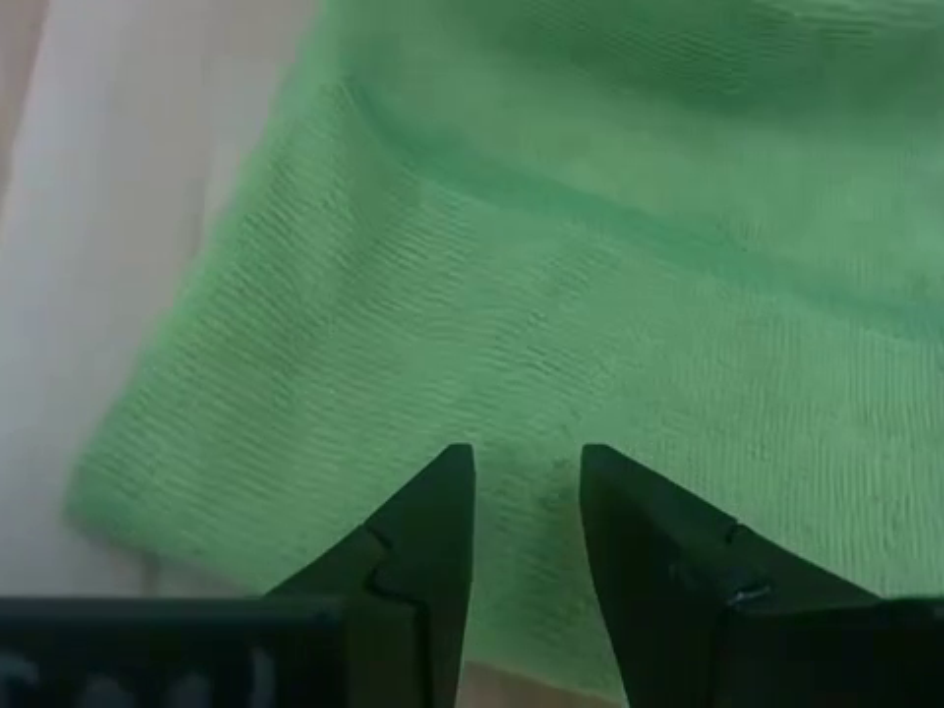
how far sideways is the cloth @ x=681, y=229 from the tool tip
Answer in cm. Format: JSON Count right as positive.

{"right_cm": 3.5}

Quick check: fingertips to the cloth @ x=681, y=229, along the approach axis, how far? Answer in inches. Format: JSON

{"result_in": 1.7}

